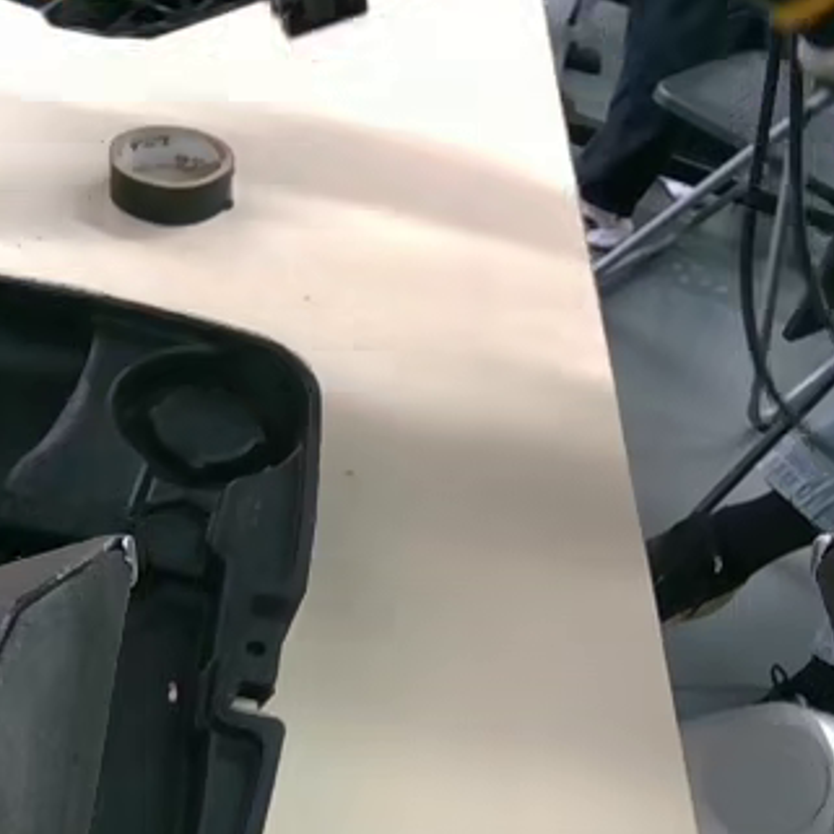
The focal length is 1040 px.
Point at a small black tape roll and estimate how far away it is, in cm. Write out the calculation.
Position in the image: (172, 172)
Edges: (110, 176), (232, 176)
Size in the image = 232 - 110 = 122 px
Real size ≈ 4.6 cm
Depth = focal length * real size / size in the image = 1040 * 4.6 / 122 = 39.2 cm
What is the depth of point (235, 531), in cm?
27.9
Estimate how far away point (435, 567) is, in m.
0.313
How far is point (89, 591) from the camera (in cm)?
9.1
